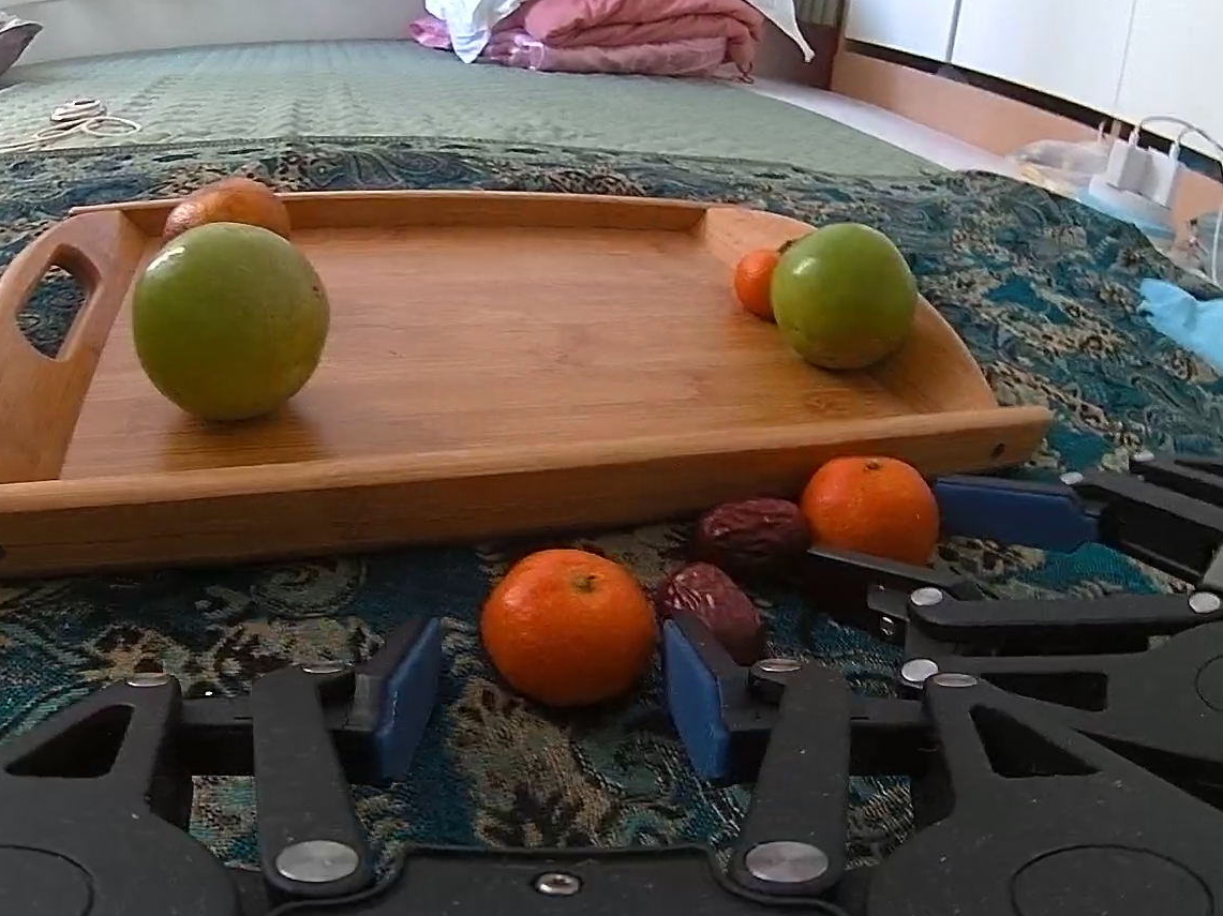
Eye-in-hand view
The orange at (569, 624) has a width of 3.6 centimetres.
Comparing how far the wooden tray and the orange at (569, 624) are from the camera, the farther is the wooden tray.
